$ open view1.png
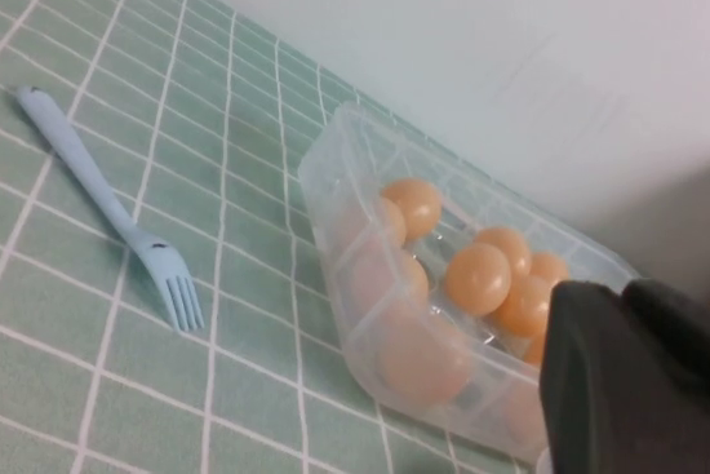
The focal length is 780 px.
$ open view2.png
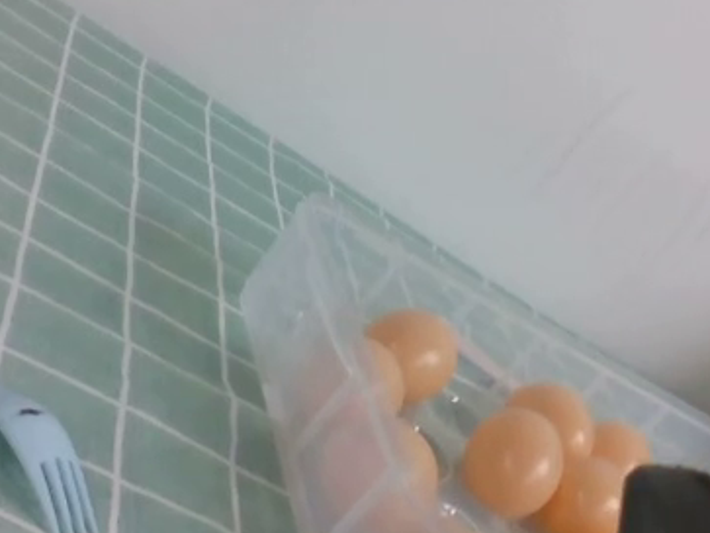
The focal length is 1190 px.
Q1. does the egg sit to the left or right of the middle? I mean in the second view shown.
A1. right

